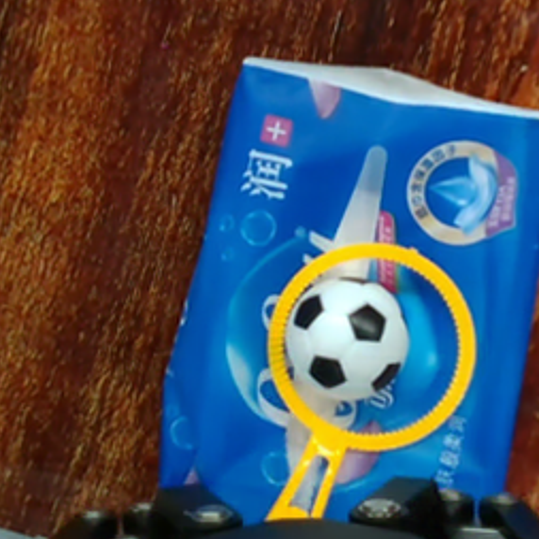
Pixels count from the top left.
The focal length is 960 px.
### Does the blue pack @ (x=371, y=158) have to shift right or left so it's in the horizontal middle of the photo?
left

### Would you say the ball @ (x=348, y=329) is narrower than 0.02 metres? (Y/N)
N

